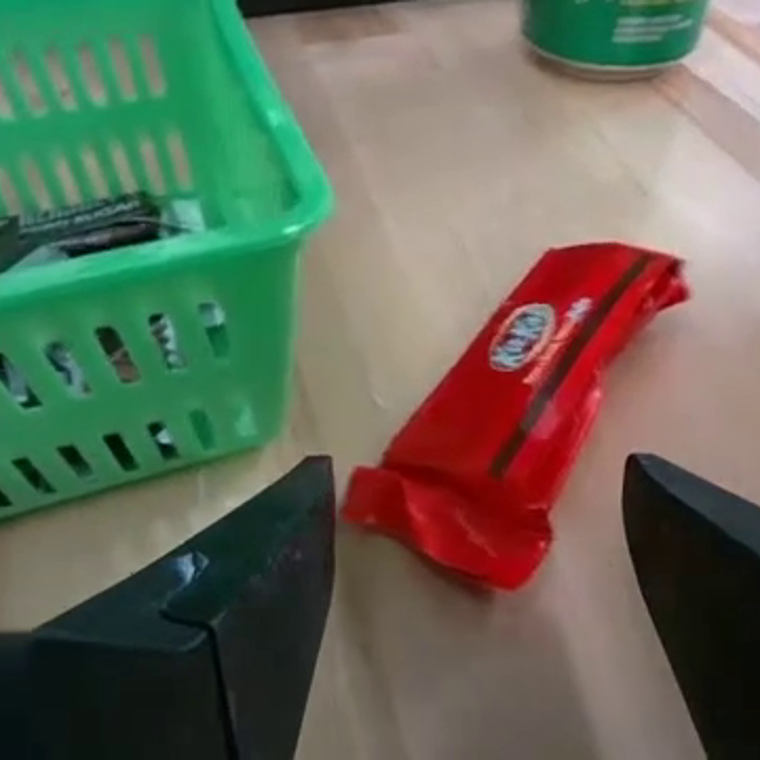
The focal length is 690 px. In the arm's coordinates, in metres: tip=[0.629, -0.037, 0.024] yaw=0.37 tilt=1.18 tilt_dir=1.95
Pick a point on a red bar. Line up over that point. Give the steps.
Red bar: at (526, 397)
Spot straight below the gripper: (497, 502)
Offset right in the image: about 0.006 m
Offset up in the image: about 0.019 m
Image right, in the arm's axes = (cos(yaw), sin(yaw)) = (cos(0.37), sin(0.37)) = (0.932, 0.362)
Image up, in the arm's axes = (-sin(yaw), cos(yaw)) = (-0.362, 0.932)
Move = offset right * image right + offset up * image up = 0.006 * (0.932, 0.362) + 0.019 * (-0.362, 0.932) = (-0.001, 0.020) m
New position = tip + move = (0.629, -0.037) + (-0.001, 0.020) = (0.628, -0.017) m
Distance to move = sqrt((-0.001)^2 + 0.020^2) = 0.02002 m
Lined up before moving (within 0.02 m)? 0.02002 >= 0.02, so no
